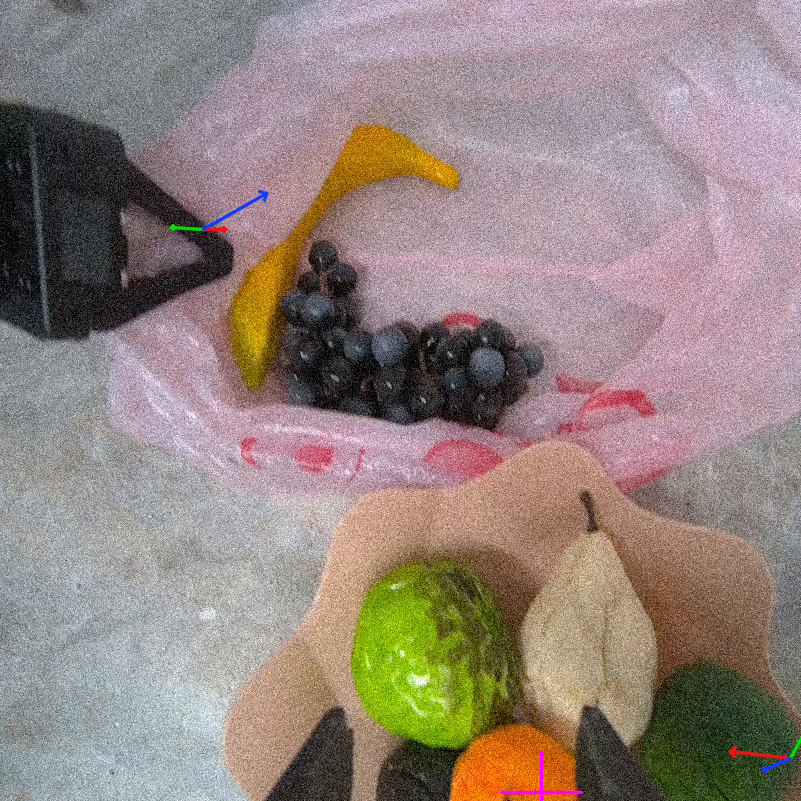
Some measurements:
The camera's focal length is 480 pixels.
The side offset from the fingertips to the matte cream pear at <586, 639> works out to 2 inches right.
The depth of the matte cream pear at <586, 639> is 8 inches.
